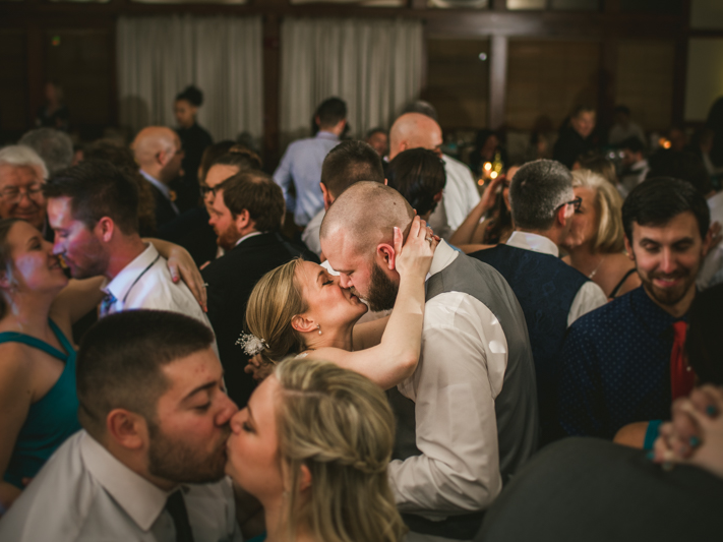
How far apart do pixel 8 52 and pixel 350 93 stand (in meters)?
4.74

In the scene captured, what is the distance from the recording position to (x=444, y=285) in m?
1.60

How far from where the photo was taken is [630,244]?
1.88 metres

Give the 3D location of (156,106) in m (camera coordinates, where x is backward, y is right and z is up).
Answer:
(-8.57, -2.85, 2.29)

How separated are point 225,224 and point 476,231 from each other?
1315 mm

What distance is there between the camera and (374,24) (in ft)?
28.3

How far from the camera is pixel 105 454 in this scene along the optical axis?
1.21 metres

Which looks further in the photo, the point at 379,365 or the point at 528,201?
the point at 528,201

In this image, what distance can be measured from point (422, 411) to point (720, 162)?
713 centimetres

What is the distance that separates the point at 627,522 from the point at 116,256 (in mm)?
1739

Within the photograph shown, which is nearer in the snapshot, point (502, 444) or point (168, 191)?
point (502, 444)

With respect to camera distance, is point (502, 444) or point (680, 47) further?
point (680, 47)

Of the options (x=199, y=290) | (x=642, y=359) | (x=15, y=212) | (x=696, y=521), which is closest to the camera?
(x=696, y=521)

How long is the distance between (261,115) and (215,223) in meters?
6.31

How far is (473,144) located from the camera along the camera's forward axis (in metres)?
8.17

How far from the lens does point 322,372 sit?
116 cm

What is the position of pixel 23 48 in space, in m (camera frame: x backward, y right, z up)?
(-8.45, -4.64, 3.06)

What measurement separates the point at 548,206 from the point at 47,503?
190 centimetres

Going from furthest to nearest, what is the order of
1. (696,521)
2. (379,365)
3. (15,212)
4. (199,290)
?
(15,212) → (199,290) → (379,365) → (696,521)

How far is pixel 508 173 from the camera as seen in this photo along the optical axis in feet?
10.7

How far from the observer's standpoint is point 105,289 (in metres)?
2.00

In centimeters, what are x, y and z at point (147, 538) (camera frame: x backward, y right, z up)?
(-122, -42, -53)

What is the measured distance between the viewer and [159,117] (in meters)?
8.58
